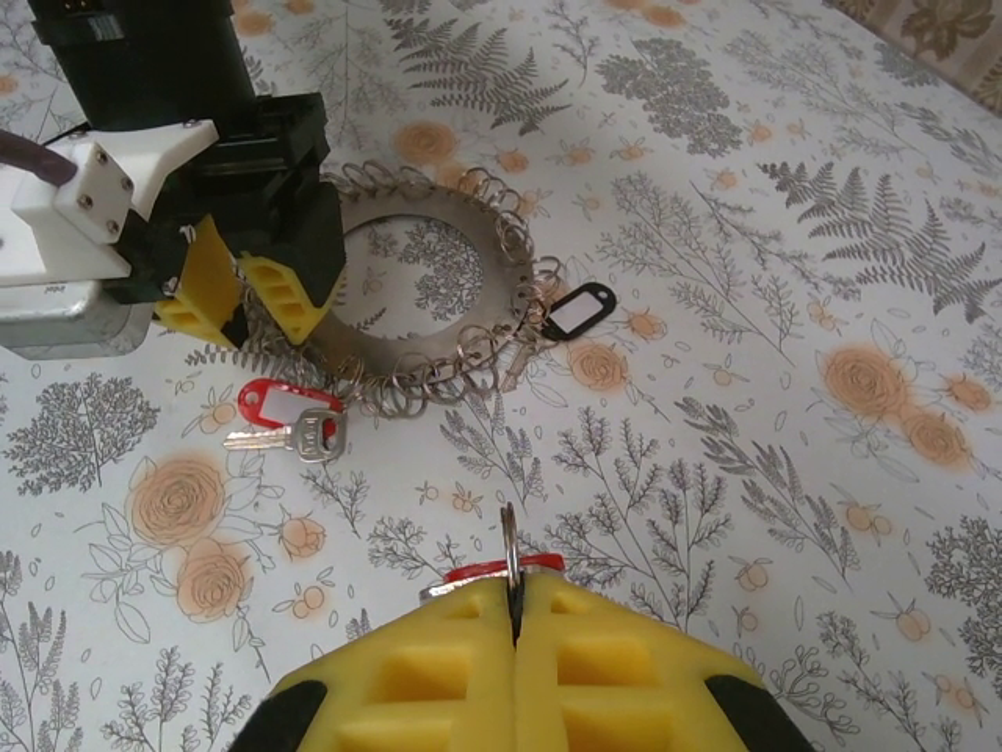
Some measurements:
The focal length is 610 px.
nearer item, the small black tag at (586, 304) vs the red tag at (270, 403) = the red tag
